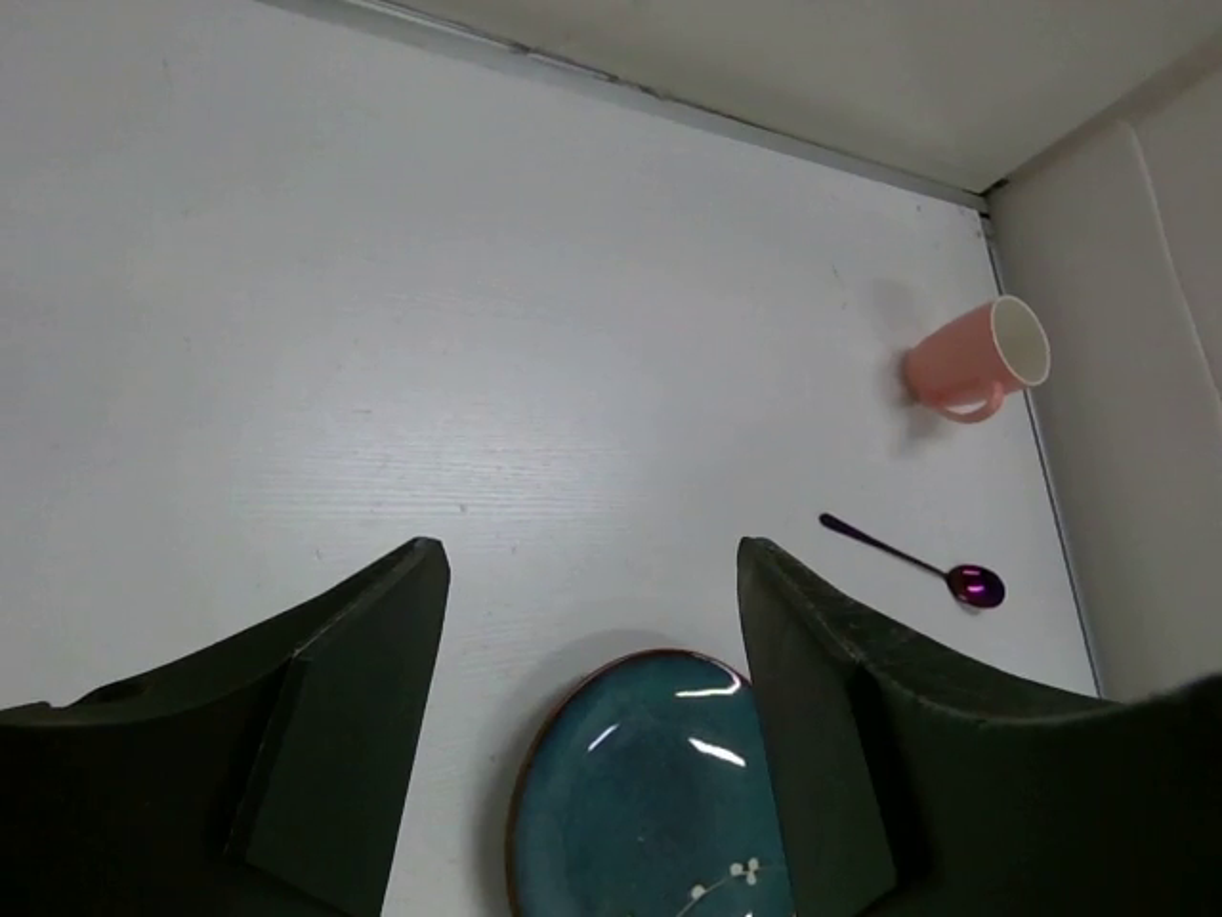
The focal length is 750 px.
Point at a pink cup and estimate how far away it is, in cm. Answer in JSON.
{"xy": [986, 354], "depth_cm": 62.4}
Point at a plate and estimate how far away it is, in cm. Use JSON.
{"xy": [642, 816], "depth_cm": 45.0}
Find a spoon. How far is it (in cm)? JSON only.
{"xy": [978, 587], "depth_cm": 66.0}
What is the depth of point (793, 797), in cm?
10.3
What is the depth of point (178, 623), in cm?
36.7
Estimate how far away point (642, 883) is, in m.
0.444
